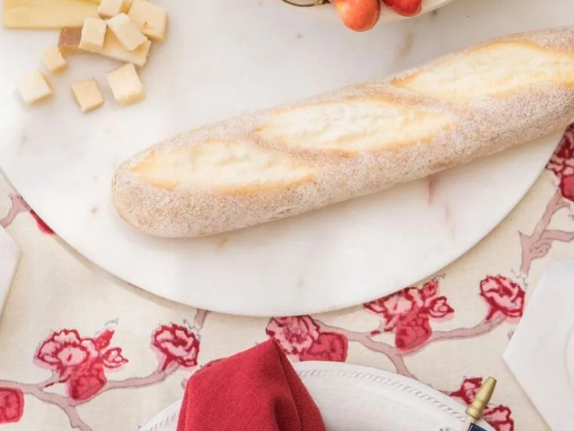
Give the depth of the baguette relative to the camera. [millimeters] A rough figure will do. roughly 667 mm
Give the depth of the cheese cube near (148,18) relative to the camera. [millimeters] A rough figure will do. roughly 691 mm
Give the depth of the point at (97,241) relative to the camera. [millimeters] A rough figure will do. roughly 694 mm
